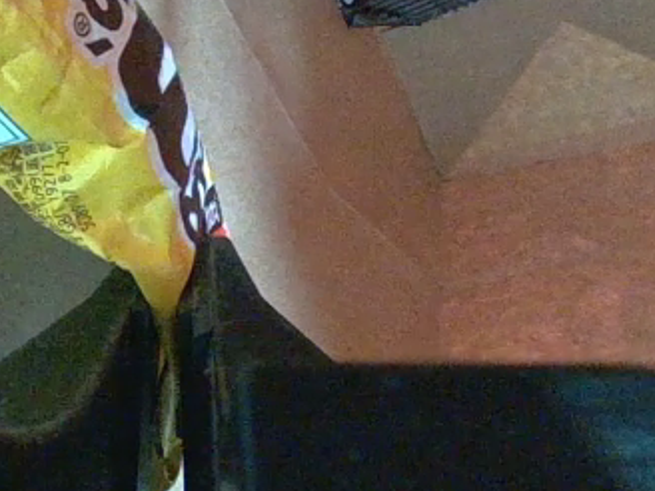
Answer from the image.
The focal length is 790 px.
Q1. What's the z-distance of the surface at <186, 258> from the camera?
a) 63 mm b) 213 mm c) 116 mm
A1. c

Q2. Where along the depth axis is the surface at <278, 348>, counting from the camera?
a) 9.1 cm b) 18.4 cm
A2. a

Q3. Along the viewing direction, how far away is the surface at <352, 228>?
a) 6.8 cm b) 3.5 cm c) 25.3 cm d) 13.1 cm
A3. c

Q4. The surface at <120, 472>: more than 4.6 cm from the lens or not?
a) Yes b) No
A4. a

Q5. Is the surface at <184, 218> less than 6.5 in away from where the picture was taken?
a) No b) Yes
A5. b

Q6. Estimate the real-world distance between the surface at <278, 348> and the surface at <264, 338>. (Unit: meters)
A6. 0.003 m

